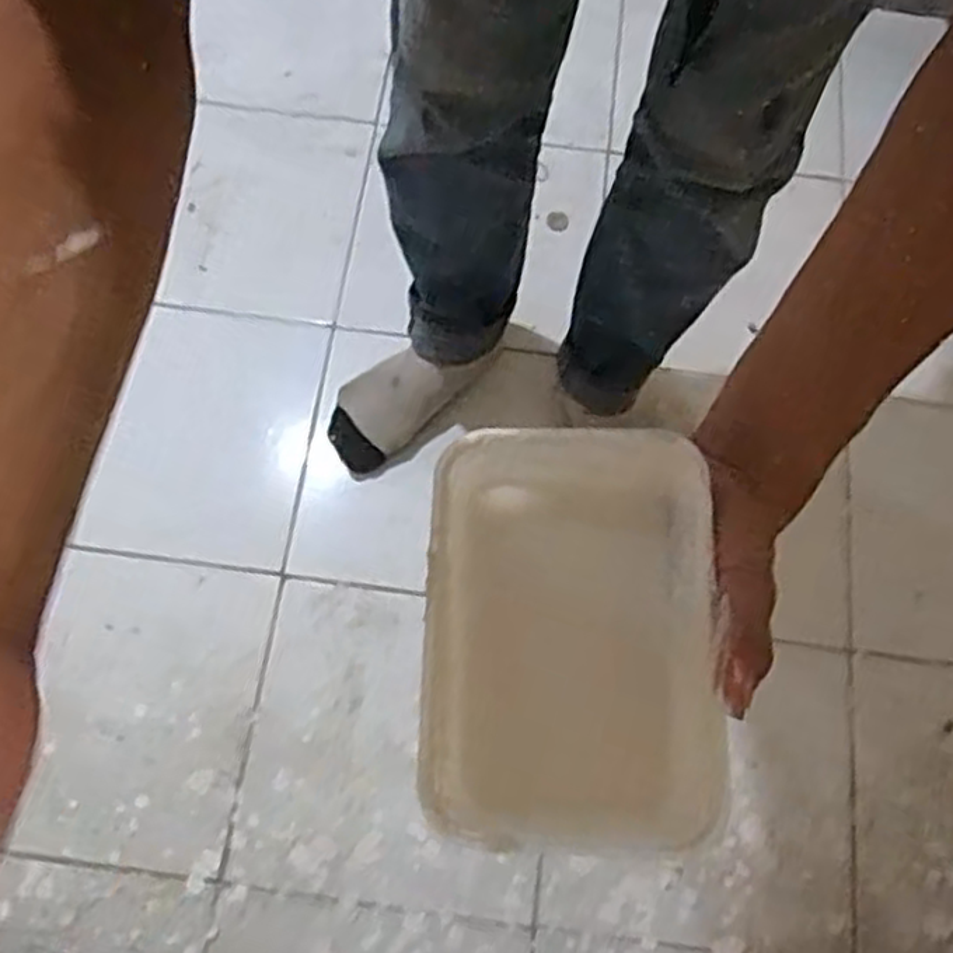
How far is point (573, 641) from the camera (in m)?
0.370
